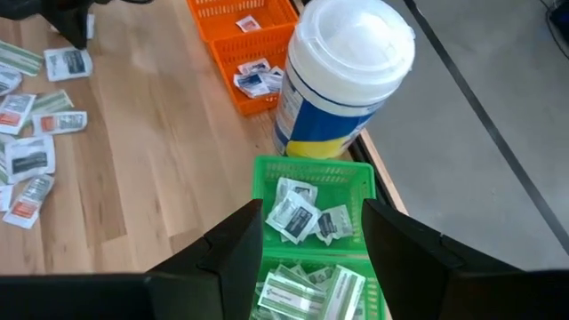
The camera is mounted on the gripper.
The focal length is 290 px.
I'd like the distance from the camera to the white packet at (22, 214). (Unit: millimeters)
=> 333
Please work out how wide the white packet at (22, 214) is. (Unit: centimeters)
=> 2.9
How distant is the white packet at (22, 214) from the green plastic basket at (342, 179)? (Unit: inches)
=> 15.5
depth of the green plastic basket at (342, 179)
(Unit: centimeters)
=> 39.7
